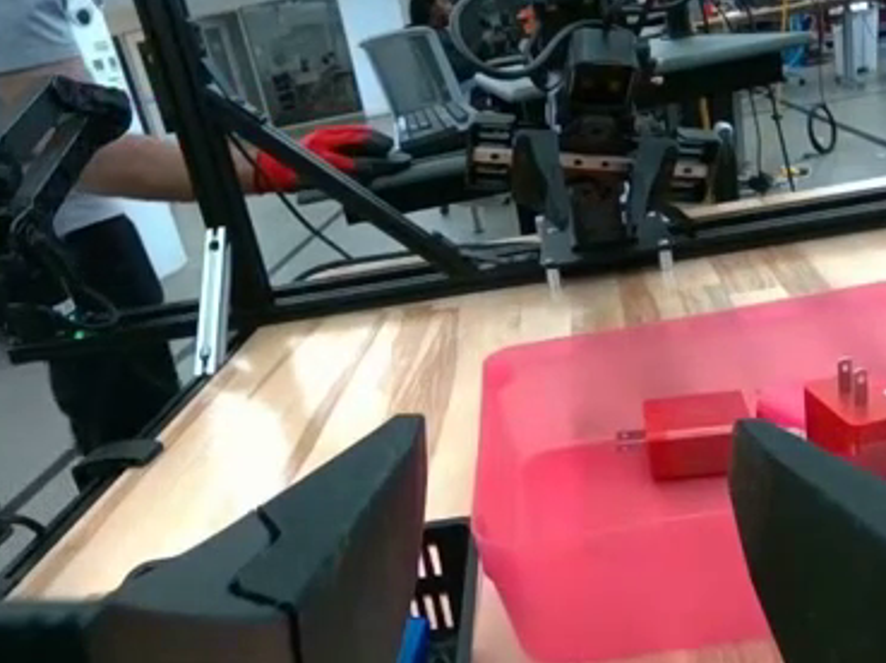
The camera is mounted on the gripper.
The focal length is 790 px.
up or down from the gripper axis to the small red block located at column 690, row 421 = down
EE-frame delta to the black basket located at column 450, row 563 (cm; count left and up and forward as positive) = +3.6, -16.0, +18.0
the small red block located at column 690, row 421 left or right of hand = right
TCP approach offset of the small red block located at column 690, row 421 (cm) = 28.5
